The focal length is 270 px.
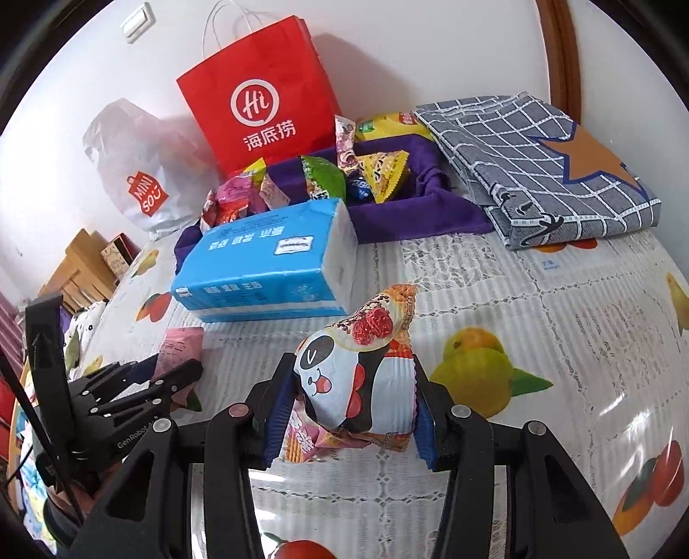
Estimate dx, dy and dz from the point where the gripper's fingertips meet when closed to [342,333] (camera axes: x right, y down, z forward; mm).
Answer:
(-4, -22, -32)

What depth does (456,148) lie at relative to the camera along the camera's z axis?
0.237 meters

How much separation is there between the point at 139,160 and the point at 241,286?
0.402 meters

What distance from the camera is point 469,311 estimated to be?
0.561 feet

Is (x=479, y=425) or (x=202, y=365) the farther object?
(x=202, y=365)

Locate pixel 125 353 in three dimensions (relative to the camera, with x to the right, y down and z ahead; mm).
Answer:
(-299, 81, 253)

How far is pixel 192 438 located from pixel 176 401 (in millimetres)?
148

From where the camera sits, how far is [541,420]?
107 millimetres

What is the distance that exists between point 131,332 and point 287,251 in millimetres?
294

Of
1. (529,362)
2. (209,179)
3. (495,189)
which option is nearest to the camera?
(529,362)

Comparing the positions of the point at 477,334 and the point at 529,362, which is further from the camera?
the point at 477,334

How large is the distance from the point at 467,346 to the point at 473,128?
1.122 ft

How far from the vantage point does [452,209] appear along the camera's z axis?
214 mm

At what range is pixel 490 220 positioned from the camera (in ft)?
0.710

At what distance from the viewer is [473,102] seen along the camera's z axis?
32.9cm

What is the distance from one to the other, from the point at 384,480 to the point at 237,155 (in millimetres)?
491

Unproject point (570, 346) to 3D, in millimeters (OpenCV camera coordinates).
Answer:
(145, 36, 127)

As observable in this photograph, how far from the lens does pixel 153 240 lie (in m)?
0.474

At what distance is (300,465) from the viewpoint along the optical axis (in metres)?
0.130

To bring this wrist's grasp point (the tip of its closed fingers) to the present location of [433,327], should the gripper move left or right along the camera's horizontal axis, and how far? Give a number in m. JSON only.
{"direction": "right", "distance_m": 0.055}

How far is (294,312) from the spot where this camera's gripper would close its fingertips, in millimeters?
85

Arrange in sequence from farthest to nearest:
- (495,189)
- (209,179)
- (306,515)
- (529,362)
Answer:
(209,179) > (495,189) > (529,362) > (306,515)

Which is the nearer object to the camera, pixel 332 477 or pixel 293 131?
pixel 332 477

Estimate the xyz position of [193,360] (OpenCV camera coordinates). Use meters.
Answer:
(-0.133, 0.058, 0.192)

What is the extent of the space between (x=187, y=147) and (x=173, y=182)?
0.252 feet

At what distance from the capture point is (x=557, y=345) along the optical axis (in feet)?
0.432

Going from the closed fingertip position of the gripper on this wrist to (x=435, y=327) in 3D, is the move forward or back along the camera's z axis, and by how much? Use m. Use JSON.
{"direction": "forward", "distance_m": 0.043}
